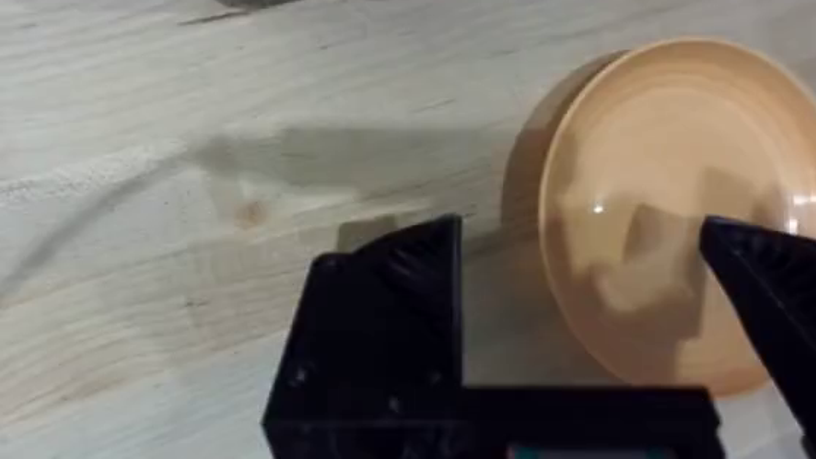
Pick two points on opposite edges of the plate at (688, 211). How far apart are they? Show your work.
Real span: about 17.2 cm
Edges: (585, 347), (771, 60)
Apparent span = sqrt((771 - 585)^2 + (347 - 60)^2) = 342 px
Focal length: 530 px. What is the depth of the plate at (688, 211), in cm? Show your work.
Depth = focal length * real span / apparent span = 530 * 17.2 / 342 = 26.7 cm
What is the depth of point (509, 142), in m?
0.259
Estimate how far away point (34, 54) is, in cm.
21.4
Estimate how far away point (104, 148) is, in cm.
21.8
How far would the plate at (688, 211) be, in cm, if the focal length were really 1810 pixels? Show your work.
Depth = focal length * real span / apparent span = 1810 * 17.2 / 342 = 91.0 cm
